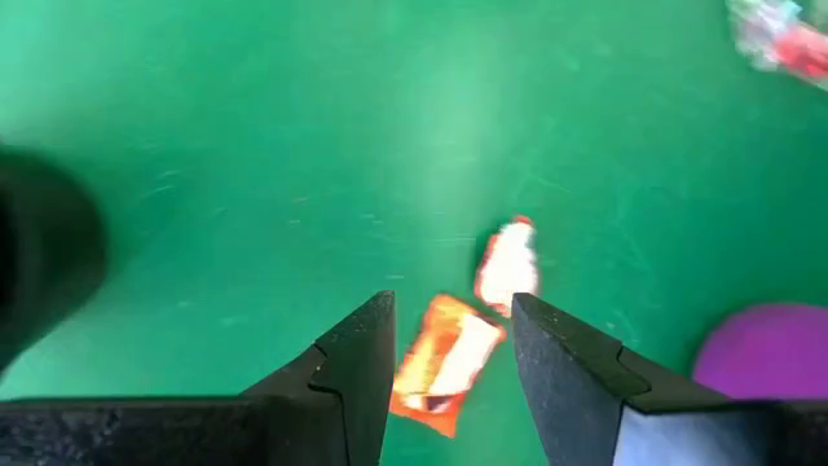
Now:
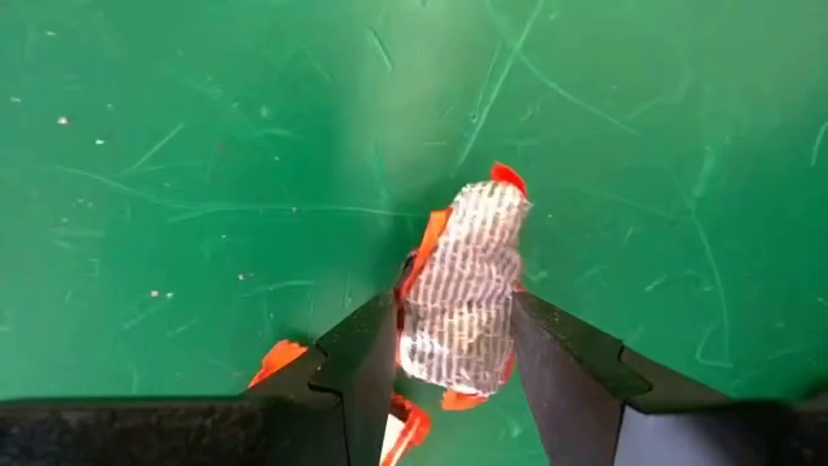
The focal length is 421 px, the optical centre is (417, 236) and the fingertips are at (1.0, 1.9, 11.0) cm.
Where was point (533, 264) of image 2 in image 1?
[546, 258]
